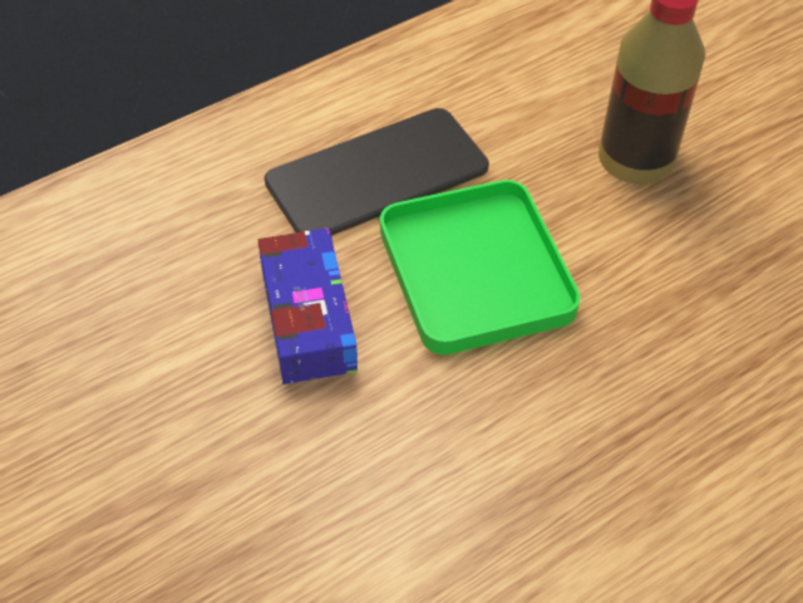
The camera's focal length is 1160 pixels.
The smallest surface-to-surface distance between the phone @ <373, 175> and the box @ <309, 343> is 14 mm.
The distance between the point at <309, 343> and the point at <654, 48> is 302 mm.
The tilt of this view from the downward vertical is 38°.
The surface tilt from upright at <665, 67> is 29°.
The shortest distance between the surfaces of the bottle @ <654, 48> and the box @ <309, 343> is 220 mm.
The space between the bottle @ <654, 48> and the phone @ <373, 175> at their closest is 85 mm.
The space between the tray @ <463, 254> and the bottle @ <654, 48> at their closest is 71 mm.
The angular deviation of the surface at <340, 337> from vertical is 90°.
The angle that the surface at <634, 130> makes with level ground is 90°.
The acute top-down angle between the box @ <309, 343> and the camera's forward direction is 13°.
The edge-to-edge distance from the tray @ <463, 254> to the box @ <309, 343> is 39 mm.
